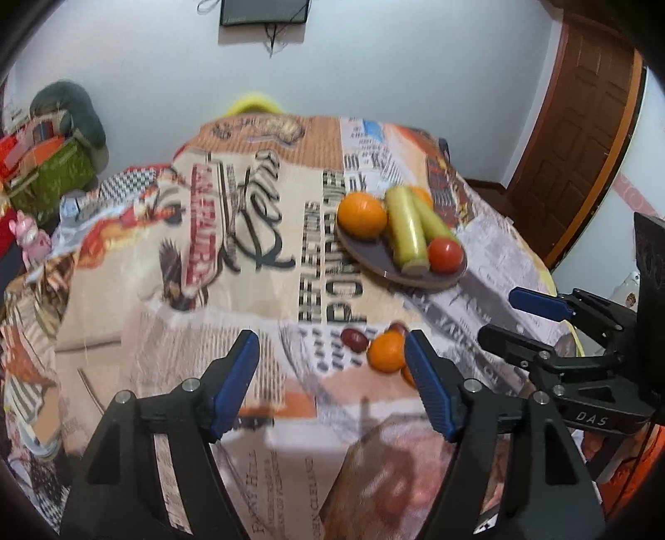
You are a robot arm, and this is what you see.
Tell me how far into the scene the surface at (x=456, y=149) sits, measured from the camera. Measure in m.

1.563 meters, roughly.

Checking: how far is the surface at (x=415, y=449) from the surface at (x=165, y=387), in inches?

It's about 8.8 inches.

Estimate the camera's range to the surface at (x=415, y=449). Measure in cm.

It's 16.2 centimeters away.

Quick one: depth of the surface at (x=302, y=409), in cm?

Estimated at 18.5 centimeters.

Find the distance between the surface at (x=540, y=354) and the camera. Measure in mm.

That's 98 millimeters.

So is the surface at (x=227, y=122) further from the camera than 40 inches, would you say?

No

